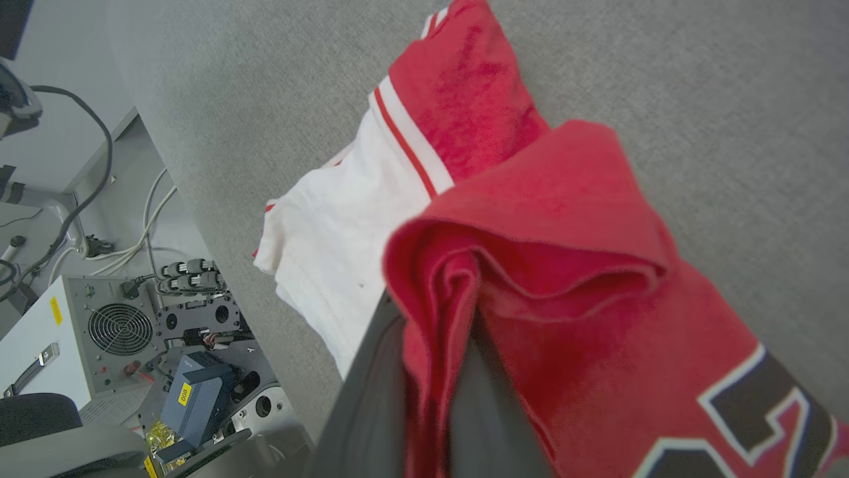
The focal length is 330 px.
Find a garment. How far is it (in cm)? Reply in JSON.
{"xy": [452, 118], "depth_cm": 14.9}
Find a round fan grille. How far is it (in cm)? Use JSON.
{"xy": [119, 324], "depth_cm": 73.9}
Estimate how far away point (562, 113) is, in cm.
15.9
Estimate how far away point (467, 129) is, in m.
0.15
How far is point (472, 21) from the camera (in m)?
0.15
